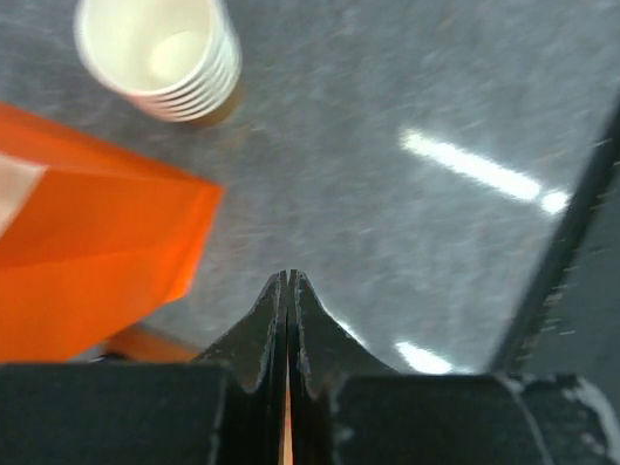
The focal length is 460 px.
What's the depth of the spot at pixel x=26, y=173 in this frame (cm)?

16.5

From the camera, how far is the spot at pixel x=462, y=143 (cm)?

42.1

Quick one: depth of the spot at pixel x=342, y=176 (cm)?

42.6

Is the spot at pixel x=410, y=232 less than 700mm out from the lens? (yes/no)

Yes

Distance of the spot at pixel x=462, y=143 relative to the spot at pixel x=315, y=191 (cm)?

14.0

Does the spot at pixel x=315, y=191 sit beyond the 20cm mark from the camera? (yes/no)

Yes

